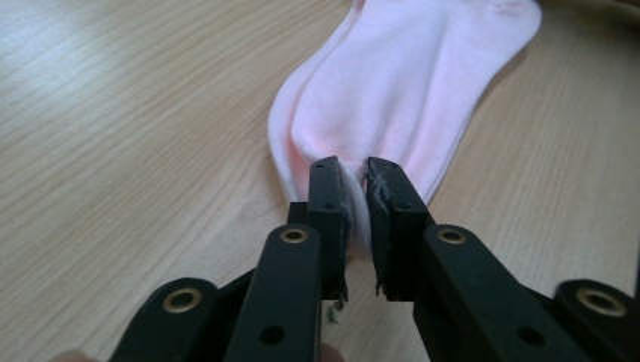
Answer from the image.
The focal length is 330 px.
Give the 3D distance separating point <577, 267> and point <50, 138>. They're about 7.7 in apart.
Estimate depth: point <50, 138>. Somewhere near 4.5 in.
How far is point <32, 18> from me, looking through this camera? 5.6 in, roughly.
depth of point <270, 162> Estimated at 4.6 in.
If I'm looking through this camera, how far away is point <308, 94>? It's about 4.6 in away.
